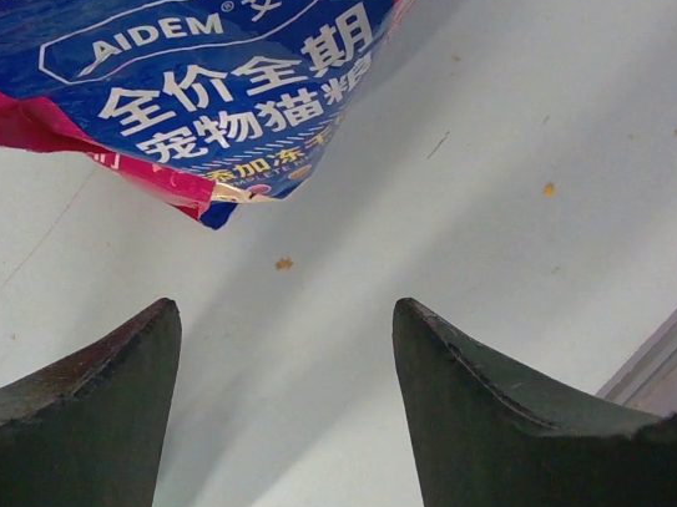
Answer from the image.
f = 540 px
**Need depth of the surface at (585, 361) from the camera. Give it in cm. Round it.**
It's roughly 47cm from the lens.

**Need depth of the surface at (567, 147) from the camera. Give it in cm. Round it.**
It's roughly 43cm from the lens.

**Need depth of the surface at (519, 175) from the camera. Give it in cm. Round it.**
It's roughly 42cm from the lens.

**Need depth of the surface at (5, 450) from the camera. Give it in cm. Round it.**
It's roughly 6cm from the lens.

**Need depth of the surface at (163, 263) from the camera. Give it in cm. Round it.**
It's roughly 39cm from the lens.

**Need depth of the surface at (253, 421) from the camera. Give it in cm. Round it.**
It's roughly 43cm from the lens.

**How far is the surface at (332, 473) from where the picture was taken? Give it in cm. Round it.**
Around 46cm.

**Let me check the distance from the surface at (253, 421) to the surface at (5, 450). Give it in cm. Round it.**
Estimated: 40cm.

